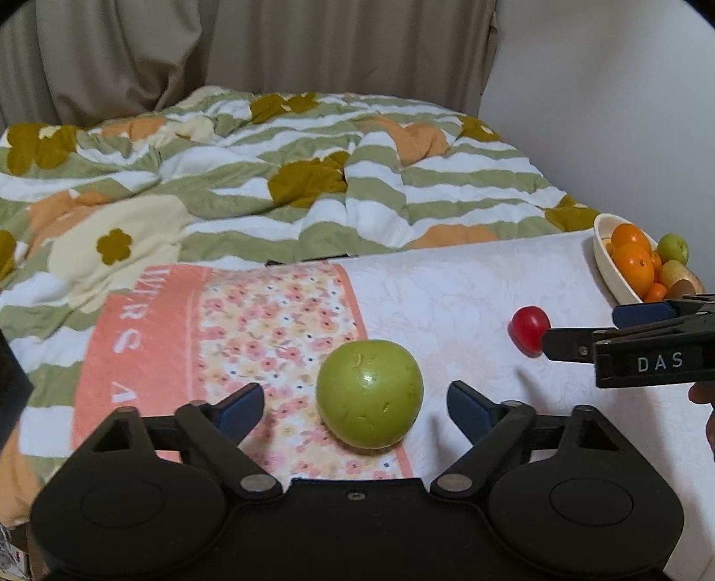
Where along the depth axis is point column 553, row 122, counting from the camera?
I'd estimate 84.8 cm.
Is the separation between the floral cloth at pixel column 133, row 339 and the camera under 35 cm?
Yes
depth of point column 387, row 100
102.6 cm from the camera.
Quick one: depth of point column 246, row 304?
I'd estimate 22.0 cm.
